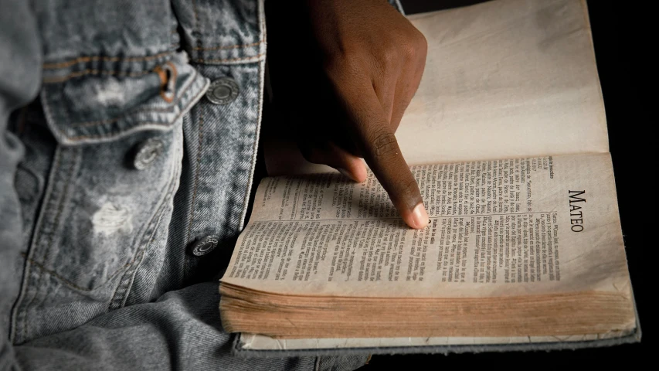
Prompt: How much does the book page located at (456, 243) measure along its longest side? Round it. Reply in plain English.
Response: 22 centimeters end to end.

